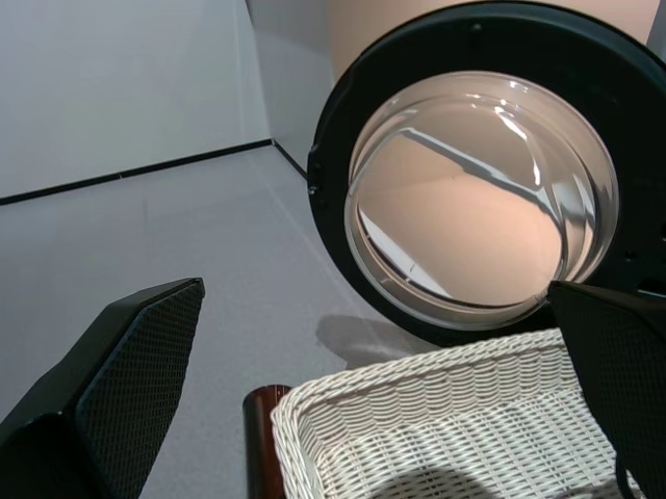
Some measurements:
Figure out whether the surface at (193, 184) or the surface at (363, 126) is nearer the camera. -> the surface at (363, 126)
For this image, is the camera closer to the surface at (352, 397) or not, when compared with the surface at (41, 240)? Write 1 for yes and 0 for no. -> 1
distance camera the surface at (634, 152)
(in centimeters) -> 35.5 cm
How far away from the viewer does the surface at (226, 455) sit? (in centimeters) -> 69.6 cm
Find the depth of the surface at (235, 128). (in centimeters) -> 176.9 cm
